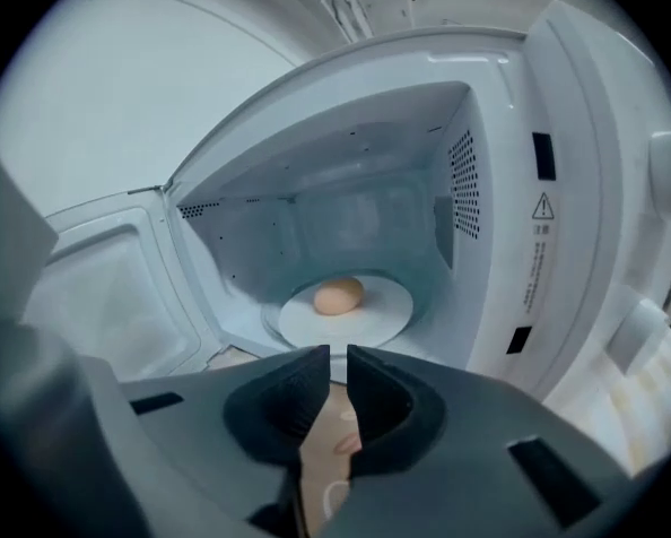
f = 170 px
Give me the direct distance from point (278, 236) to point (218, 213). Use m. Just the number. Answer: 0.151
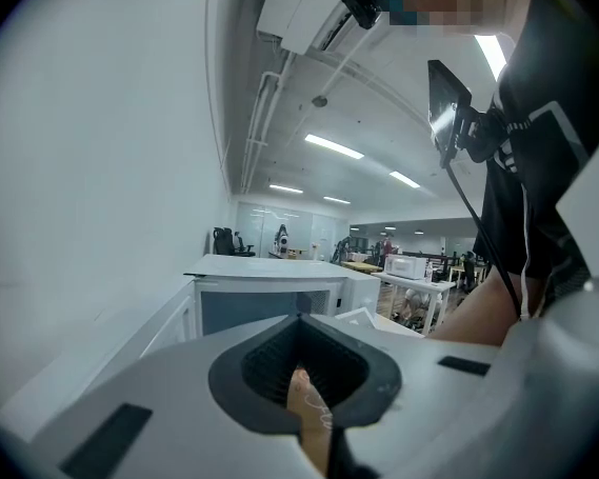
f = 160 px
Give me the direct distance from point (361, 166) to point (347, 150). Use m. Just the number. Answer: 2.248
